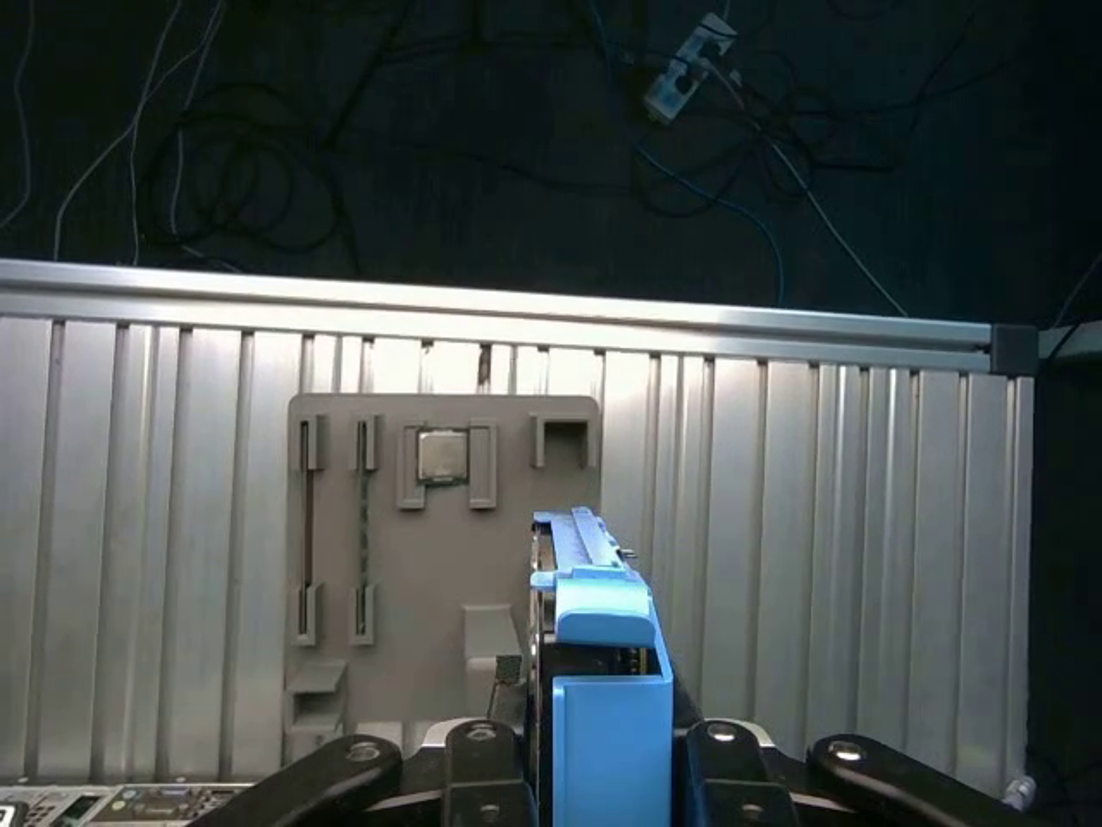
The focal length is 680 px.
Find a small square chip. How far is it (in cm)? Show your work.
Position in the image: (443, 455)
Opposite edges: (442, 431), (442, 483)
Span in pixels = 483 − 431 = 52 px
Real span ≈ 3.4 cm
Distance = focal length × real span / span in pixels = 680 × 3.4 / 52 = 44.5 cm
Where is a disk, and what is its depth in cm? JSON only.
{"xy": [598, 681], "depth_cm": 10.9}
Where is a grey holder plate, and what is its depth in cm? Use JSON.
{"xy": [388, 571], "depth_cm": 45.2}
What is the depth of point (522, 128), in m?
1.322
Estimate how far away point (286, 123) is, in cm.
127.7
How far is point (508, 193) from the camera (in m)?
1.318
